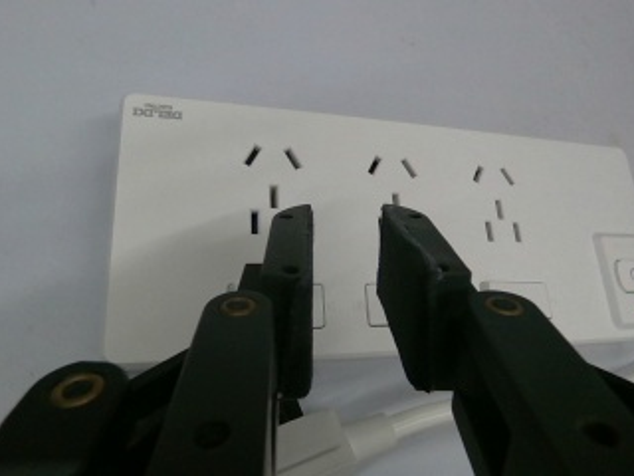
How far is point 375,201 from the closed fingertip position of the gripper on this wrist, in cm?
4.5

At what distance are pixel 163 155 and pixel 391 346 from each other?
9.4cm

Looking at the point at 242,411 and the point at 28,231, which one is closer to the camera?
the point at 242,411

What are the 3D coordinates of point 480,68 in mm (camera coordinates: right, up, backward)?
(84, 87, -220)

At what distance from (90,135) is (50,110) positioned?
16mm

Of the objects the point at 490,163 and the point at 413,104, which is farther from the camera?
the point at 413,104

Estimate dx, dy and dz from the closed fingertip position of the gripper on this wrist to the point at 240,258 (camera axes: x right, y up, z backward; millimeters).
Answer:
(-34, 0, -20)

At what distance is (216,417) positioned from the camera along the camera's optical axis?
0.173 feet

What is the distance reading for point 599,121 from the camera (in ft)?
0.766

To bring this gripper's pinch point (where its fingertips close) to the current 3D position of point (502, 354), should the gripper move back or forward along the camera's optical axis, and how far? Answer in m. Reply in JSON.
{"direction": "back", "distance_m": 0.049}

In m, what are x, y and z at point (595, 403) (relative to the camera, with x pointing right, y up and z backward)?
(0.035, -0.021, -0.054)

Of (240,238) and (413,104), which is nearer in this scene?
(240,238)

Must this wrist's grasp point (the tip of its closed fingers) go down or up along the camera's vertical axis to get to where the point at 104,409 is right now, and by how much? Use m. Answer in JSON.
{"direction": "down", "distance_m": 0.016}

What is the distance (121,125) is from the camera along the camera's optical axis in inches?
5.25

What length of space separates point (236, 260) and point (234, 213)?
0.051 ft

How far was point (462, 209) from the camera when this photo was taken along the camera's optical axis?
0.161 metres

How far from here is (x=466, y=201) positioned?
0.163 meters

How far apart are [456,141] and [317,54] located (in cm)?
7.4

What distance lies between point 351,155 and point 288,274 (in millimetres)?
84

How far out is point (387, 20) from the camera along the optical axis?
21.1 centimetres

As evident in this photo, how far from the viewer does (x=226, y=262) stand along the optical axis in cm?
13.1

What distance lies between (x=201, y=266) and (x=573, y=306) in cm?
13.8

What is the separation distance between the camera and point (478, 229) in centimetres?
16.1

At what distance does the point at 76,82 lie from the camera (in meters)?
0.158

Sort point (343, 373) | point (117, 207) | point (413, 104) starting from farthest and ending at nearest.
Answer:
point (413, 104), point (343, 373), point (117, 207)

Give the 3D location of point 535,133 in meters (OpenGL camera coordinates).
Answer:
(0.111, 0.053, -0.217)

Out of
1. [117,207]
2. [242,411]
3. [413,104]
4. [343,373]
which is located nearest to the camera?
[242,411]
